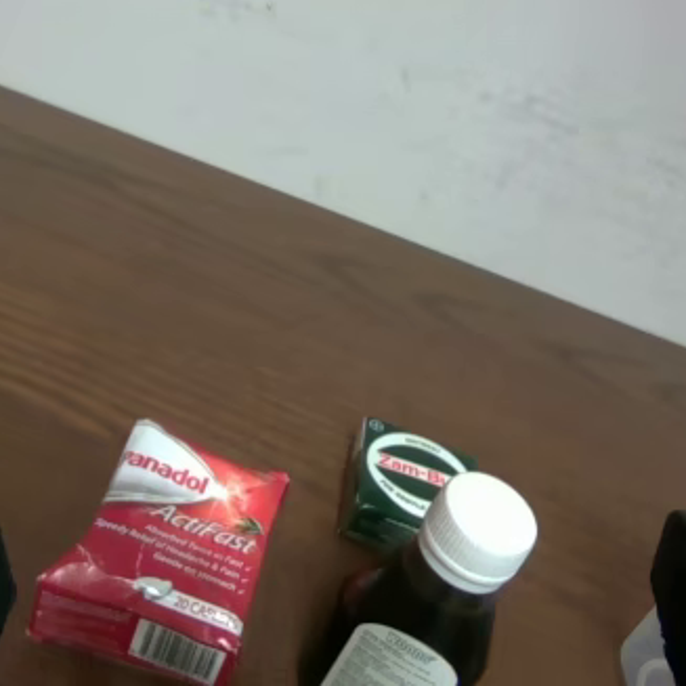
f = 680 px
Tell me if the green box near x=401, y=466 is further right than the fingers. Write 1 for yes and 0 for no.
1

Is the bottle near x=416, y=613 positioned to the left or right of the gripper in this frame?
Right.

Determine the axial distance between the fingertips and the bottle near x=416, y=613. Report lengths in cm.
Approx. 7 centimeters.

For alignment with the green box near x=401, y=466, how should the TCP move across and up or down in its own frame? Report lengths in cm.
4 centimeters to the right and 14 centimeters down.

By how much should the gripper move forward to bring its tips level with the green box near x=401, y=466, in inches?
Approximately 8 inches.

